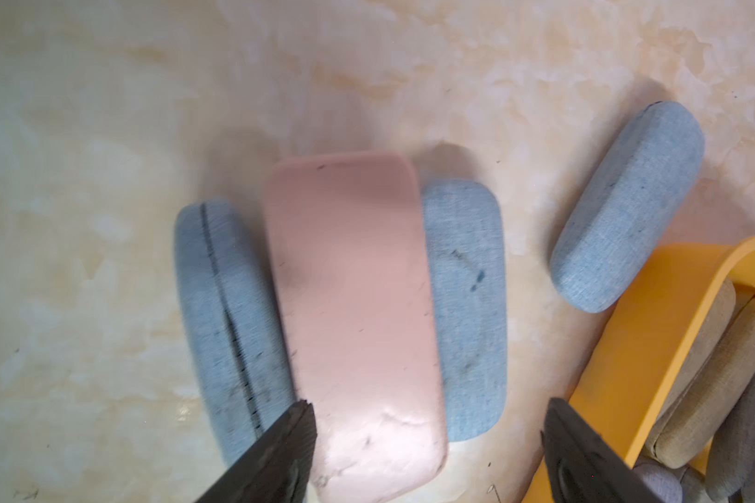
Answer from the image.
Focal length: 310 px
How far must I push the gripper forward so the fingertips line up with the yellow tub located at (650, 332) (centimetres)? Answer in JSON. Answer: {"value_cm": 10.6}
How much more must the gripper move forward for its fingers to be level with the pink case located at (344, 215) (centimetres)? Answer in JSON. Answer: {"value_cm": 6.1}
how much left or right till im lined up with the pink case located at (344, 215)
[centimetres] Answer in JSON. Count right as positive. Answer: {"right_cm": -3.3}
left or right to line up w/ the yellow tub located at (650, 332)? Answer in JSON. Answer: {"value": "right"}
